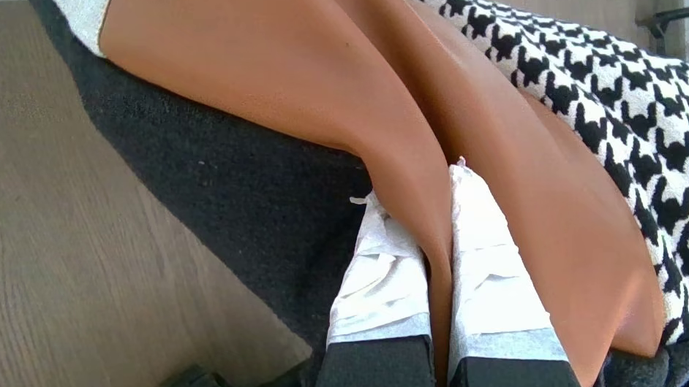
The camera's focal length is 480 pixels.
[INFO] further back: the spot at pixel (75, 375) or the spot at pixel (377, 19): The spot at pixel (75, 375).
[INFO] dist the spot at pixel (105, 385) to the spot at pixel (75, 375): 4.0 cm.
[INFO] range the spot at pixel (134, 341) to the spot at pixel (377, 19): 62.7 cm.
